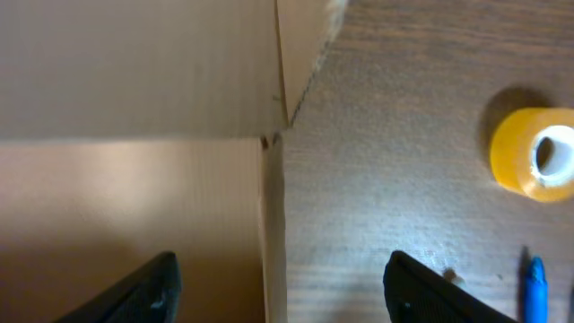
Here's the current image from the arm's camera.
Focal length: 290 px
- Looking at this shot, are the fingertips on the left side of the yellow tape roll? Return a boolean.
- True
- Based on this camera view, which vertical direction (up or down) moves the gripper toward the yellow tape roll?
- Up
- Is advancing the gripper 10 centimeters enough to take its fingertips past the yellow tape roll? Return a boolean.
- True
